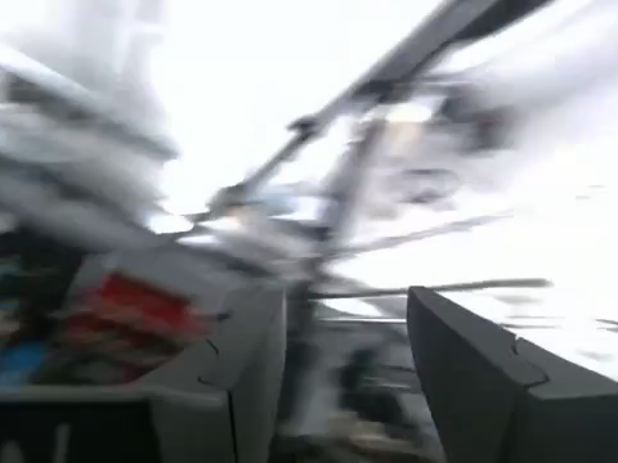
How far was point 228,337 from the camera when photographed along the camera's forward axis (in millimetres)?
75

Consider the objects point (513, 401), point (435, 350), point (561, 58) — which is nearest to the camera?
point (513, 401)

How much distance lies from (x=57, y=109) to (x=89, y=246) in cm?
117.2

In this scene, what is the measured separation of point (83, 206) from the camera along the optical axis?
3372 mm

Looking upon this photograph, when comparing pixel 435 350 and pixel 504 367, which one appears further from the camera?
pixel 435 350

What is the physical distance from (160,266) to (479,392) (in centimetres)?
364.8

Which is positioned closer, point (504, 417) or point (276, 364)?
point (504, 417)

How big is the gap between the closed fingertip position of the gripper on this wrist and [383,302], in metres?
2.929

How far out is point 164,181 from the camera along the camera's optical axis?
11.817 ft

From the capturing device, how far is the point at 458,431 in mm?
78

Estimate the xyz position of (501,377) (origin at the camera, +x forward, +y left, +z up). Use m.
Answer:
(0.063, -0.030, -0.022)

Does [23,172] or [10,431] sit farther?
[23,172]

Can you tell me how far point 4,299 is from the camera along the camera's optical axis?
296.8 cm

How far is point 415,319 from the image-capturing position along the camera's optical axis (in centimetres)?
9.8

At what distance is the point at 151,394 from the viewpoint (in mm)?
35

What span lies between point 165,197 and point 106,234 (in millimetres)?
563

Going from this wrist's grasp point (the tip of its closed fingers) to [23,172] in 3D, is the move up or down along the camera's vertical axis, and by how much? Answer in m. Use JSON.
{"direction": "up", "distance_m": 0.485}

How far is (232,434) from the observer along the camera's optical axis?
0.189ft

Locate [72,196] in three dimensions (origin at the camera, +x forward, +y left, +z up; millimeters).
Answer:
(3368, 1912, 287)

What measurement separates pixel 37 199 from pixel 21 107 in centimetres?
77.9

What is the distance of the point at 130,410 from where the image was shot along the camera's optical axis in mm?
35

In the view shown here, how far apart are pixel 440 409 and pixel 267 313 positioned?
4.1 centimetres

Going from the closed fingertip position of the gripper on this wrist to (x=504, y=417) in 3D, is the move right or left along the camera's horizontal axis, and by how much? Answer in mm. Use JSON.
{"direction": "right", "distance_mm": 19}

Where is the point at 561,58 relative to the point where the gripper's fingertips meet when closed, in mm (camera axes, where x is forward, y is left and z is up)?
(1851, -1191, 843)

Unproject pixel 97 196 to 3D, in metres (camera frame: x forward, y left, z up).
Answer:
(3.435, 1.746, 0.292)

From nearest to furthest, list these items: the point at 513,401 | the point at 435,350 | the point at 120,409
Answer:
the point at 120,409 → the point at 513,401 → the point at 435,350
